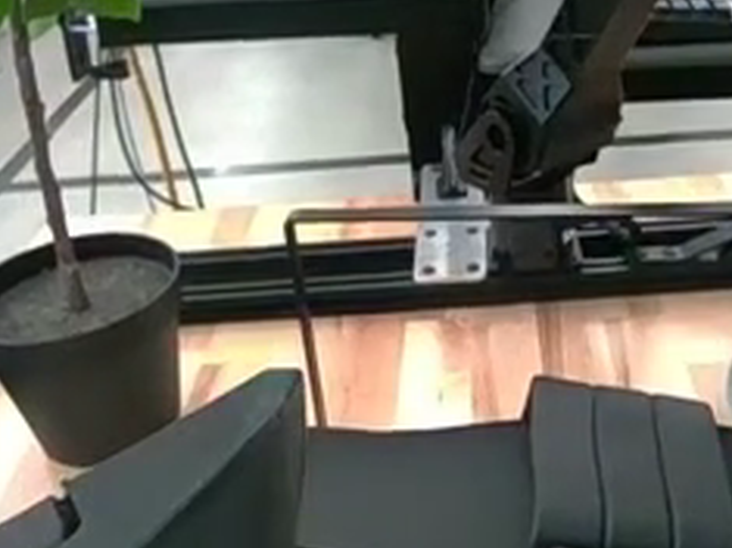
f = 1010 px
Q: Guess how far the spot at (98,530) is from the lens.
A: It's 7.1 cm away.
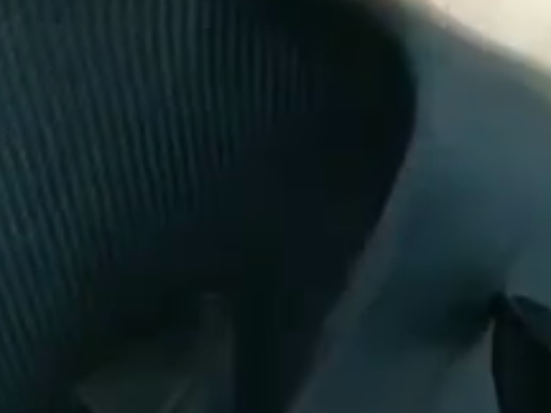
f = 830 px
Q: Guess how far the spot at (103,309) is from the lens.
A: It's 13.3 cm away.
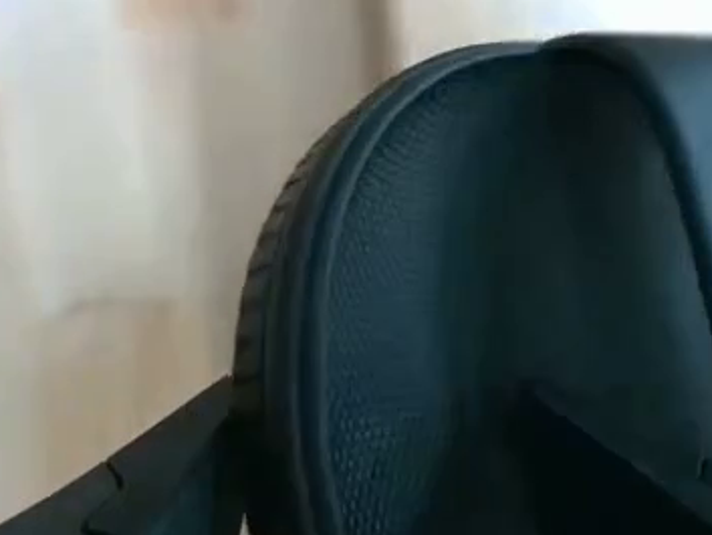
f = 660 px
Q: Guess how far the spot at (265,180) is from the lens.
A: It's 23.0 cm away.
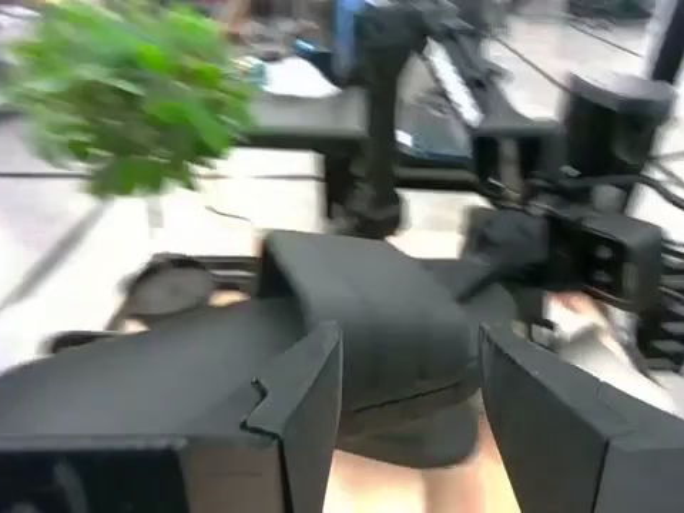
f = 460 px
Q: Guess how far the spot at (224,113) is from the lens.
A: It's 44.0 cm away.
